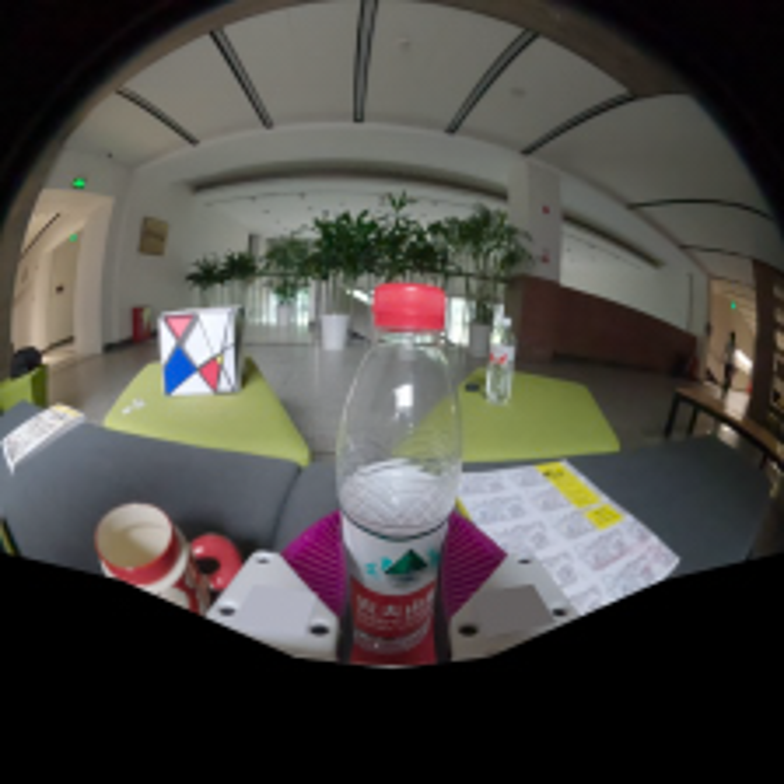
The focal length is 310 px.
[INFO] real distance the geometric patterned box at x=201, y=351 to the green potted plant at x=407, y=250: 3177 millimetres
